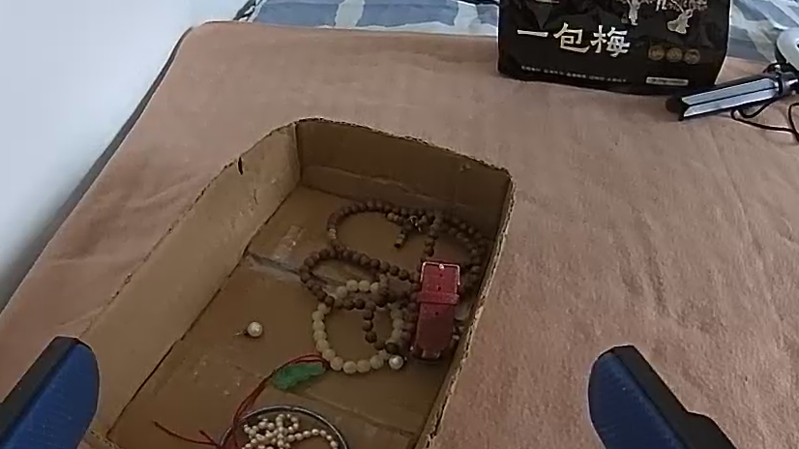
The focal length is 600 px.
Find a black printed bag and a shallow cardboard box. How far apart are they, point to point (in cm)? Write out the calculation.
Black printed bag: at (612, 14), depth ≈ 50.5 cm
Shallow cardboard box: at (171, 345), depth ≈ 33.7 cm
Offset in the image plane ≈ 44.0 cm
Depth offset = 50.5 − 33.7 = 16.8 cm
Total distance = √(offset in the image plane² + depth offset²) = √(44.0² + 16.8²) = 47.1 cm
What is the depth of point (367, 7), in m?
0.75
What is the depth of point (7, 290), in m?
0.40
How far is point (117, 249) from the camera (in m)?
0.41
